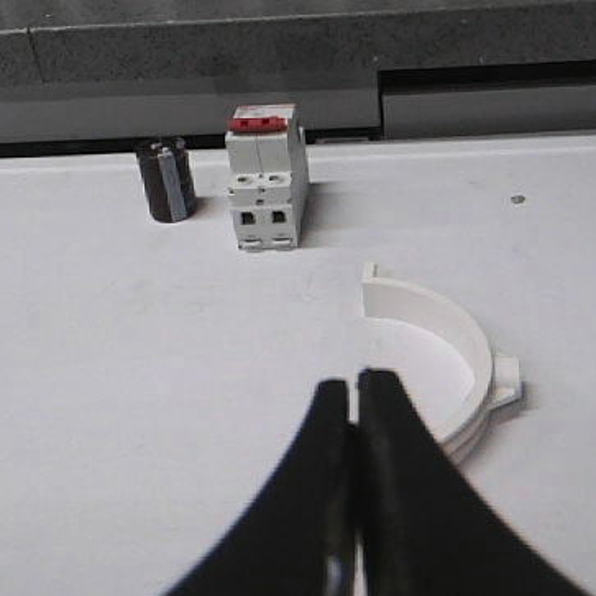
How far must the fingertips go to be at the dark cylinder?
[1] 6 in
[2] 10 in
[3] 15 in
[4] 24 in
3
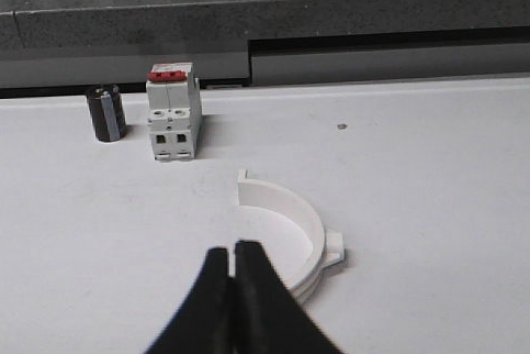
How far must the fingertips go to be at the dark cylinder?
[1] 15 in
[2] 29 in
1
